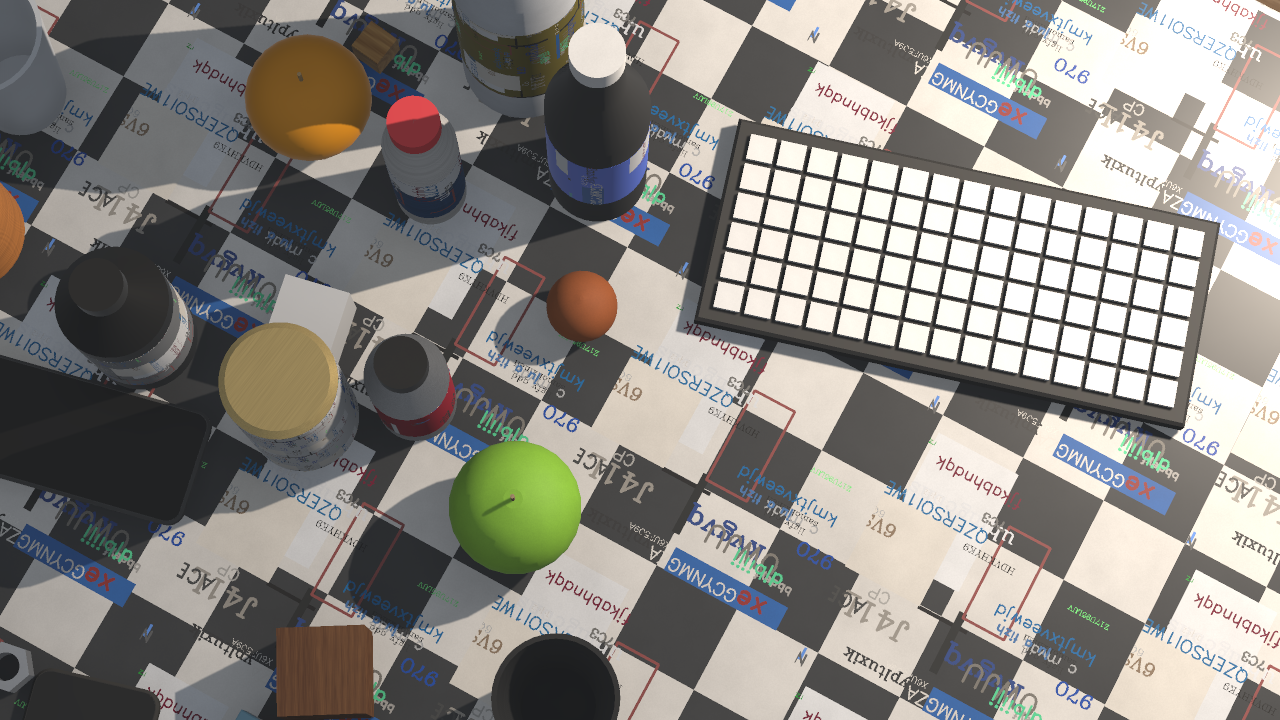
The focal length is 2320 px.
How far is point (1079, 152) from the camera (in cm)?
143.8
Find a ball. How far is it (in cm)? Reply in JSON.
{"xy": [581, 306], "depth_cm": 136.9}
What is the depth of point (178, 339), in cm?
135.3
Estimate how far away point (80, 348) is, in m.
1.304
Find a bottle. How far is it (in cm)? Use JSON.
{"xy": [410, 387], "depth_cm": 128.2}
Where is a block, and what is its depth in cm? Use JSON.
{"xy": [316, 310], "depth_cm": 136.9}
